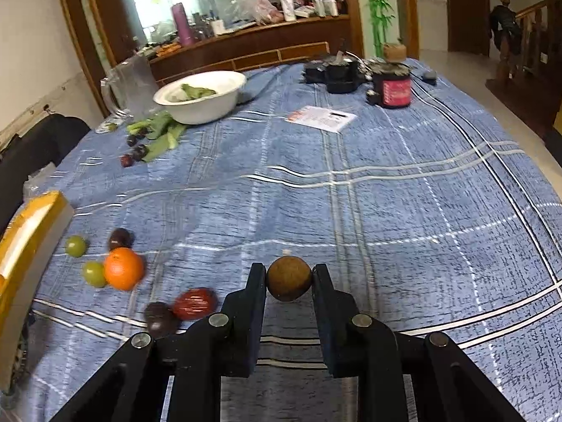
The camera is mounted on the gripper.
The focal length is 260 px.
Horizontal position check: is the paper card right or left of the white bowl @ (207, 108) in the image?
right
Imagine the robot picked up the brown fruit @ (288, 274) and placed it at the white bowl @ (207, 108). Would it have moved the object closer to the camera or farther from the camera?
farther
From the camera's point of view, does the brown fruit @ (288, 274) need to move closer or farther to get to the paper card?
farther
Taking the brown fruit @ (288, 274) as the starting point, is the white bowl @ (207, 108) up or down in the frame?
up
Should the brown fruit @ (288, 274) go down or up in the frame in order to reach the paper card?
up
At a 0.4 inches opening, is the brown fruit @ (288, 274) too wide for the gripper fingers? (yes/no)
yes
